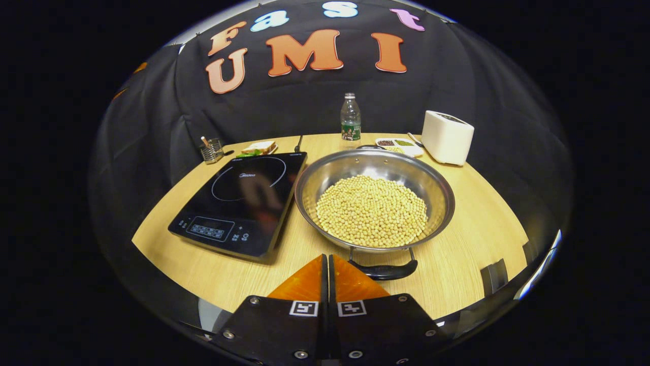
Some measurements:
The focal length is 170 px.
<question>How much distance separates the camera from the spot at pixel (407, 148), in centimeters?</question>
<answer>~51.2cm</answer>
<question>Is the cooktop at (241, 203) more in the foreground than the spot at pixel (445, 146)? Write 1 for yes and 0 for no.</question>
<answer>1</answer>
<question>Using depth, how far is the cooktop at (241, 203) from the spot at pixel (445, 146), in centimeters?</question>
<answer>~55.9cm</answer>
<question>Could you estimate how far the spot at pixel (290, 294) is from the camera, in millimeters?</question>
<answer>~80mm</answer>
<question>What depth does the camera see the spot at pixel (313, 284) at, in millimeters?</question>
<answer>~94mm</answer>
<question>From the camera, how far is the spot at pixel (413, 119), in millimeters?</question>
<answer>~705mm</answer>
